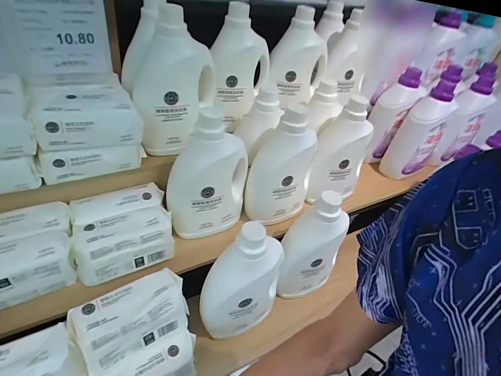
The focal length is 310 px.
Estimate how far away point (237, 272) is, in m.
0.61
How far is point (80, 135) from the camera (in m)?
0.60
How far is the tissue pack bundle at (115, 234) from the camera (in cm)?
68.3
